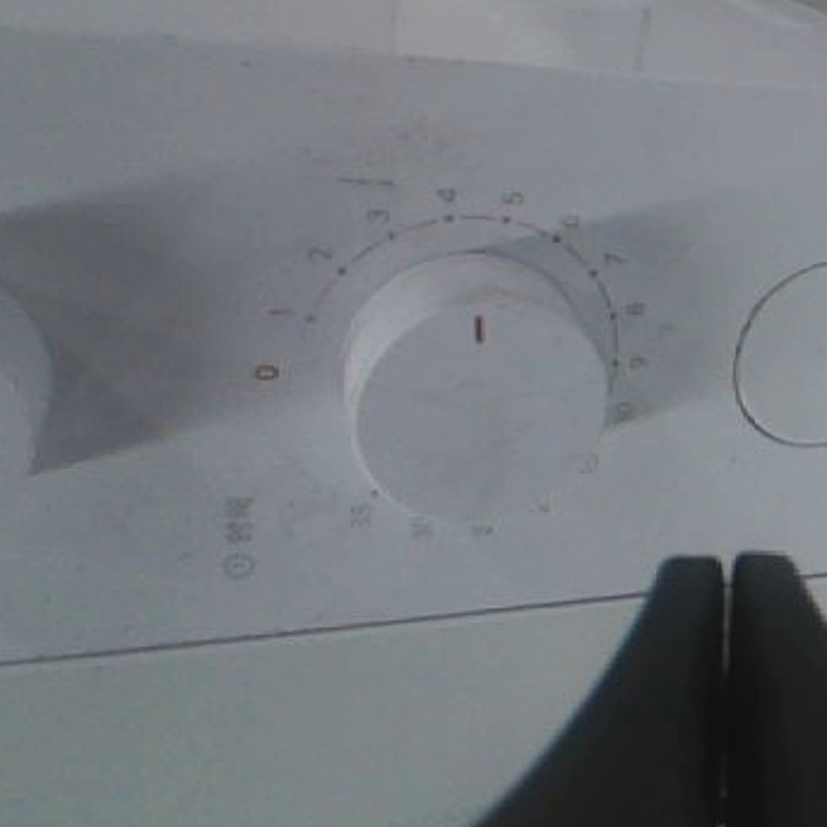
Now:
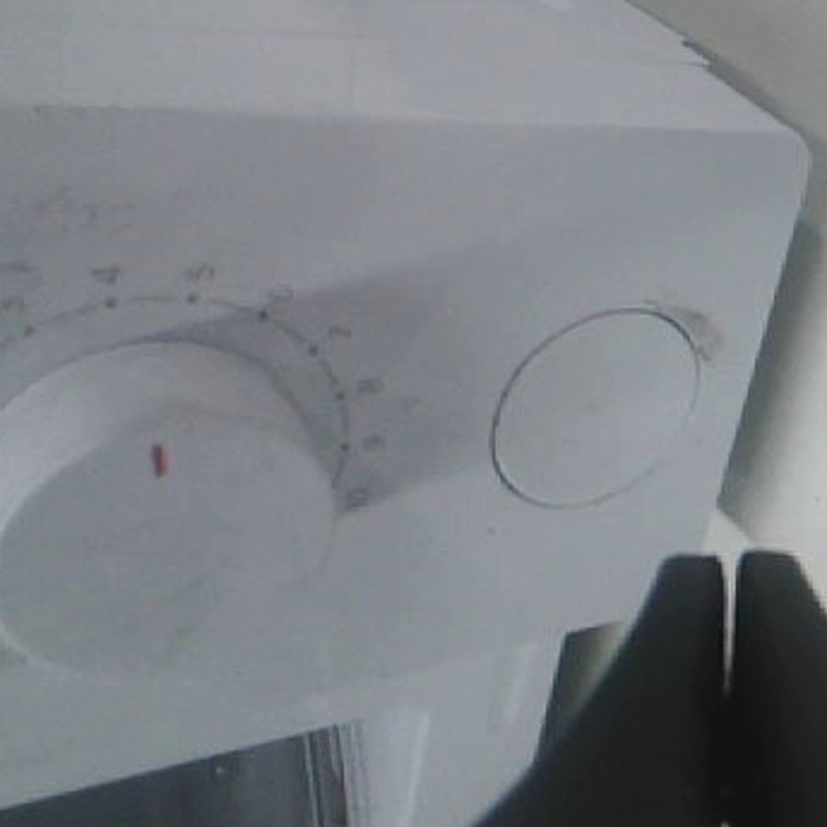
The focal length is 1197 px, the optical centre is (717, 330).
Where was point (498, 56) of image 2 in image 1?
[745, 55]
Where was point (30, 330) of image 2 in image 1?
[392, 236]
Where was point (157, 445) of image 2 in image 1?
[478, 317]
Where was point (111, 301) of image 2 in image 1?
[449, 217]
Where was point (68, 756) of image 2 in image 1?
[394, 618]
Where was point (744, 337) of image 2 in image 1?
out of view
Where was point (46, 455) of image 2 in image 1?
[400, 321]
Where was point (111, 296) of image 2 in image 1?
[450, 213]
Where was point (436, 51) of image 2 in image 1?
[695, 51]
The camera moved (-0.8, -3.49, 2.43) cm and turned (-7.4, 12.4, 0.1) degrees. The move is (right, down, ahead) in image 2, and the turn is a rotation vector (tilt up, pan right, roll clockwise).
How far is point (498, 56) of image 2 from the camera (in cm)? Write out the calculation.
In image 1: (745, 55)
Lens distortion: small
Corrected for the turn = (745, 55) rotated by (7.4, -12.4, -0.1) degrees = (478, -121)
Shift in y = -121 - 56 = -177 px
Pixels from centre = -121 - 330 = -451 px
Depth = (focal length * move down - pixels from centre * move ahead) / shift = (1197 * (-3.49) - (-451) * 2.43) / (-177) = (-4177.53 - (-1095.93)) / (-177) = -3081.6 / (-177) = 17.4 cm
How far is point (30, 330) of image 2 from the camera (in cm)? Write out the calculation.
In image 1: (392, 236)
Lens distortion: too large to triangulate
Depth by eye ~ 13.2 cm
